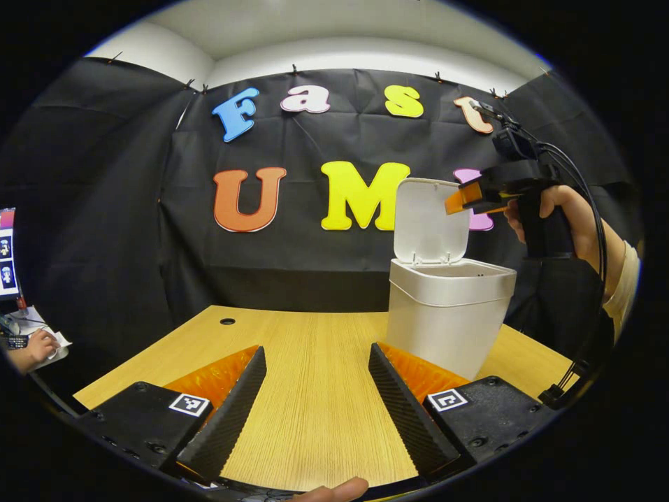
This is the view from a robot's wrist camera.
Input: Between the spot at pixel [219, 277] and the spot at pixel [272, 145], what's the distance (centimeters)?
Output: 61.9 cm
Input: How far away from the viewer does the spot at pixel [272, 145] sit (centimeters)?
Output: 77.4 cm
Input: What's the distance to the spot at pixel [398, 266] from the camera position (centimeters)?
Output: 36.8 cm
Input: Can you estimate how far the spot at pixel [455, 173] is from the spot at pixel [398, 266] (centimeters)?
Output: 73.8 cm
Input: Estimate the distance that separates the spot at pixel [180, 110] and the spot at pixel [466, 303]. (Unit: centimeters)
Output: 136.0 cm
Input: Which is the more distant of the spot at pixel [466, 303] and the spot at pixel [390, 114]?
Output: the spot at pixel [390, 114]
